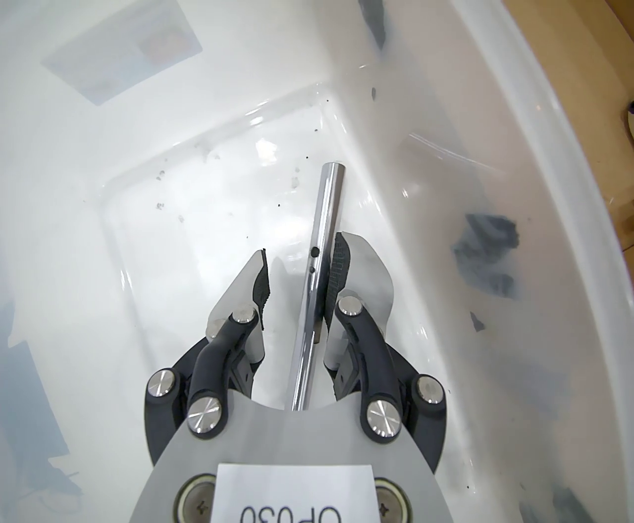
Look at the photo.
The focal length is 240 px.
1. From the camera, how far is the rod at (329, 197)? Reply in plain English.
The range from the camera to the rod at (329, 197) is 136 mm.
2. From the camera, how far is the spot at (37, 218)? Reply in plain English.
The range from the camera to the spot at (37, 218) is 175 mm.
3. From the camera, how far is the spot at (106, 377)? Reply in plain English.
The range from the camera to the spot at (106, 377) is 164 mm.
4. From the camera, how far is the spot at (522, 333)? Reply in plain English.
The range from the camera to the spot at (522, 333) is 69 mm.
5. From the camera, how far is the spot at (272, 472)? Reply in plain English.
The range from the camera to the spot at (272, 472) is 50 mm.
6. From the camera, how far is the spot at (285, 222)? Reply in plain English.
The range from the camera to the spot at (285, 222) is 147 mm.
